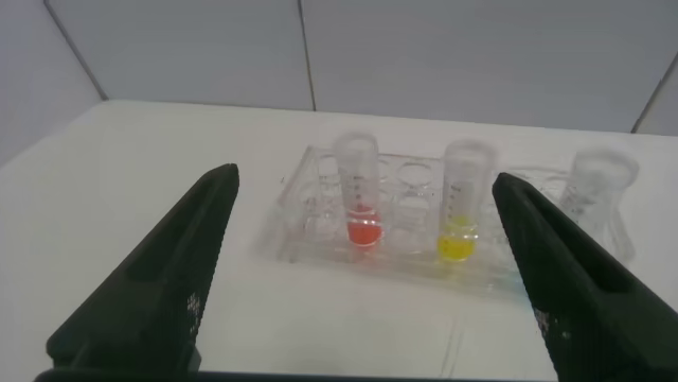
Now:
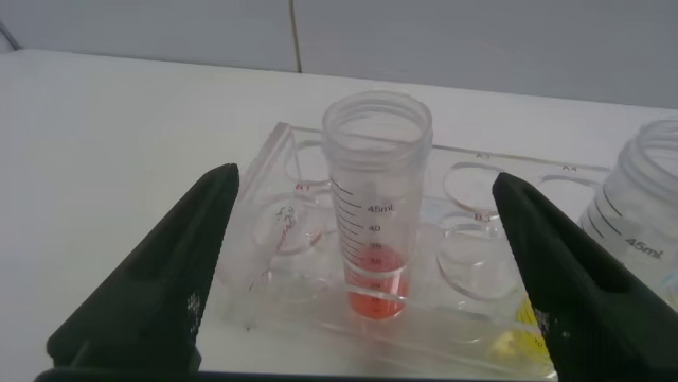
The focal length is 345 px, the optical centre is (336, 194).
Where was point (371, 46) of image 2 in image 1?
[363, 90]
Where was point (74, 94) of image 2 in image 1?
[157, 130]
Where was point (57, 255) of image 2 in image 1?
hidden
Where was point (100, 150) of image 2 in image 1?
[184, 166]
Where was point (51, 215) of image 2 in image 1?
[163, 206]
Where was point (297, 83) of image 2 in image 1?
[313, 116]
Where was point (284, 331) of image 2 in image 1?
[315, 259]
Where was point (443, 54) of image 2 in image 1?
[412, 94]
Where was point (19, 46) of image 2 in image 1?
[107, 97]
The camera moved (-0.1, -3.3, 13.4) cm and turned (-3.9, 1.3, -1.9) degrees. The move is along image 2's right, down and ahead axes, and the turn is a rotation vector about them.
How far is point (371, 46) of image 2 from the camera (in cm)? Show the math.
In image 1: (363, 90)
Lens distortion: small
With the camera's turn undone = (363, 90) rotated by (3.9, -1.3, 1.9) degrees = (360, 65)
Shift in y = 65 - 46 = 19 px
Pixels from centre = 65 - 194 = -129 px
Depth = (focal length * move down - pixels from centre * move ahead) / shift = (345 * (-3.3) - (-129) * 13.4) / 19 = (-1138.5 - (-1728.6)) / 19 = 590.1 / 19 = 31.1 cm
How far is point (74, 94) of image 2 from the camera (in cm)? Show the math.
In image 1: (157, 130)
Lens distortion: small
With the camera's turn undone = (157, 130) rotated by (3.9, -1.3, 1.9) degrees = (147, 98)
Shift in x = 147 - 74 = 73 px
Pixels from centre = 147 - 336 = -189 px
Depth = (focal length * move right - pixels from centre * move ahead) / shift = (345 * (-0.1) - (-189) * 13.4) / 73 = (-34.5 - (-2532.6)) / 73 = 2498.1 / 73 = 34.2 cm
